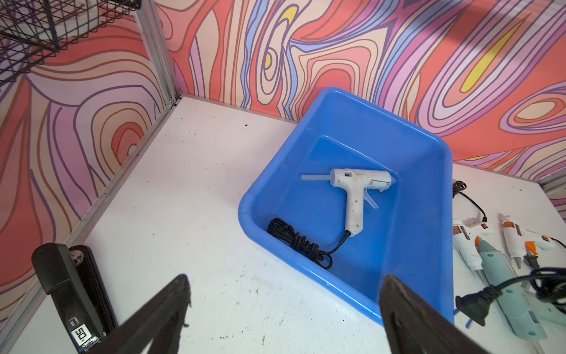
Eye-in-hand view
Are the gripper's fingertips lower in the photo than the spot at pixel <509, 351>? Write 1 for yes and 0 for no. 0
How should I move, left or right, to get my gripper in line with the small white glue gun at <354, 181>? right
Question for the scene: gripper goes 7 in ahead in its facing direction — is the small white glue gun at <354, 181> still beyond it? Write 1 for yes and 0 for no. 1
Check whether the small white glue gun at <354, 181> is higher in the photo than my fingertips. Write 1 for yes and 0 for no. 1
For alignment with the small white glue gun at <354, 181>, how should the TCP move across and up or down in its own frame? 6.3 in to the right, then 5.1 in down
